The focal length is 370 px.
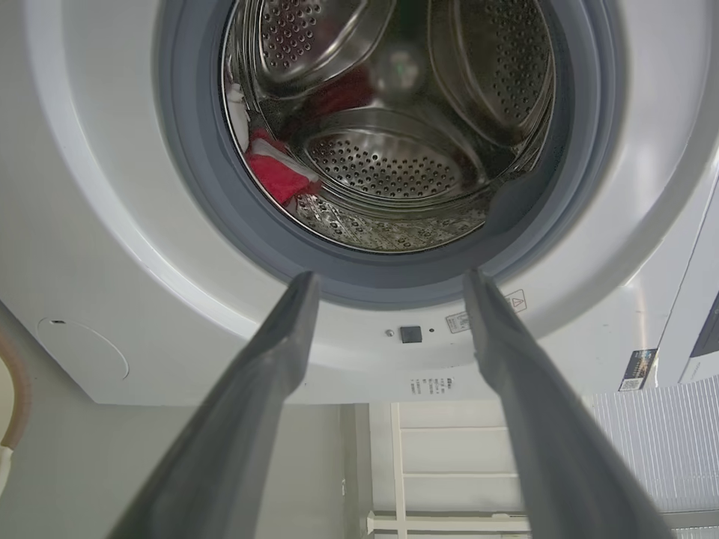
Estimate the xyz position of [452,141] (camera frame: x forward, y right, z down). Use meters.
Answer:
(0.637, 0.165, -0.229)

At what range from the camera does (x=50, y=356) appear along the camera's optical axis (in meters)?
0.515

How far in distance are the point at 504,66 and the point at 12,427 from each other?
73.2 cm

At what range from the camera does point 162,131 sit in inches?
12.05

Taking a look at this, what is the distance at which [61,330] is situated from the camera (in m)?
0.449

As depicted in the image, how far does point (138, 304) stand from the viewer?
0.400 m

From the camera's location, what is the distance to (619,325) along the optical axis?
1.079 ft

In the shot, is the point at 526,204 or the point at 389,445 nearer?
the point at 526,204

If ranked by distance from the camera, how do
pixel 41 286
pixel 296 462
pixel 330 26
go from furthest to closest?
pixel 296 462 → pixel 330 26 → pixel 41 286

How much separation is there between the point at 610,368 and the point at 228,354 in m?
0.414

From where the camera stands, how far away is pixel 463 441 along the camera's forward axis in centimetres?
218.0

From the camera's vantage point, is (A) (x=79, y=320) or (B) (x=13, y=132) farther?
(A) (x=79, y=320)

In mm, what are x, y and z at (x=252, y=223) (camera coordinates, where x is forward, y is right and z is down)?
(356, -100, -43)

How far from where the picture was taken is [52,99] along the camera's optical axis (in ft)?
0.944

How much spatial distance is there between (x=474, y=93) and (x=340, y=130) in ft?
0.783

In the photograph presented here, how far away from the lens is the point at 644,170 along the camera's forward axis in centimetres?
25.8

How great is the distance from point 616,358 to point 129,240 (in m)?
0.490

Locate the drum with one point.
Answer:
(393,233)
